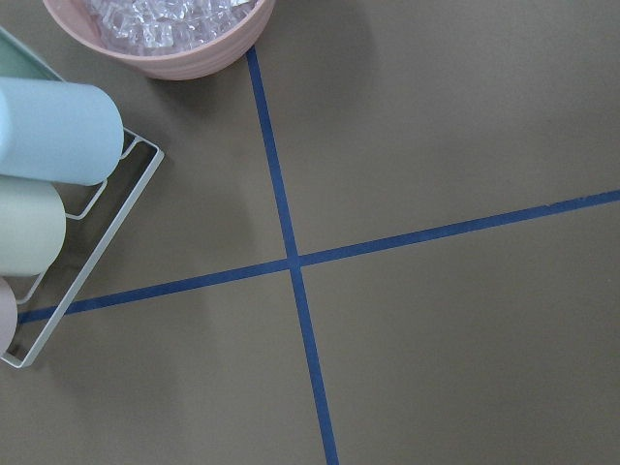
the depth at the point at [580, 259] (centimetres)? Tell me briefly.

I'd say 39.6 centimetres.

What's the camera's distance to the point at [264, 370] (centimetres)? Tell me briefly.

Somewhere near 39.1 centimetres.

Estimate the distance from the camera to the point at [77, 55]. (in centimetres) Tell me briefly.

Somewhere near 44.4 centimetres.

